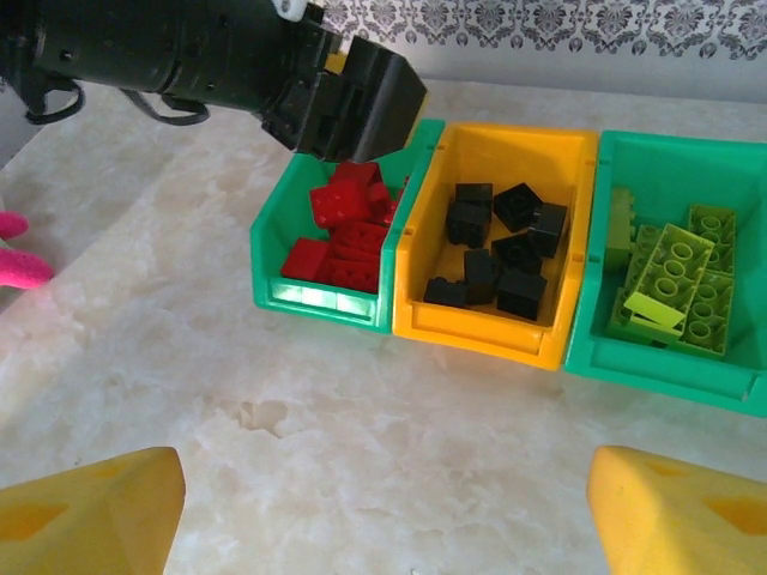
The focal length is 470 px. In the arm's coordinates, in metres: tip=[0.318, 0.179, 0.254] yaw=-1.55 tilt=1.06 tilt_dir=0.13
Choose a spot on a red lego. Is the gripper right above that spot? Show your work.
Red lego: pixel (305, 264)
Where the gripper would land: (457, 566)
Gap right in the picture ≈ -0.105 m
Gap up in the picture ≈ 0.220 m
Picture right, in the arm's axes = (cos(yaw), sin(yaw)) = (cos(-1.55), sin(-1.55)) = (0.021, -1.000)
Picture up, in the arm's axes = (-sin(yaw), cos(yaw)) = (1.000, 0.021)
Move = gap right × picture right + gap up × picture up = -0.105 × (0.021, -1.000) + 0.220 × (1.000, 0.021) = (0.218, 0.110) m
Target = tip + move = (0.318, 0.179) + (0.218, 0.110) = (0.536, 0.289) m
Distance to move = √(0.218² + 0.110²) = 0.244 m
Lined up (within 0.02 m)? 0.244 ≥ 0.02, so no
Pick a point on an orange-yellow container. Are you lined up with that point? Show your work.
Orange-yellow container: pixel (555, 161)
Where the gripper would land: (457, 566)
Gap right in the picture ≈ 0.107 m
Gap up in the picture ≈ 0.280 m
Picture right, in the arm's axes = (cos(yaw), sin(yaw)) = (cos(-1.55), sin(-1.55)) = (0.021, -1.000)
Picture up, in the arm's axes = (-sin(yaw), cos(yaw)) = (1.000, 0.021)
Move = gap right × picture right + gap up × picture up = 0.107 × (0.021, -1.000) + 0.280 × (1.000, 0.021) = (0.282, -0.101) m
Target = tip + move = (0.318, 0.179) + (0.282, -0.101) = (0.600, 0.078) m
Distance to move = √(0.282² + (-0.101)²) = 0.300 m
Lined up (within 0.02 m)? 0.300 ≥ 0.02, so no
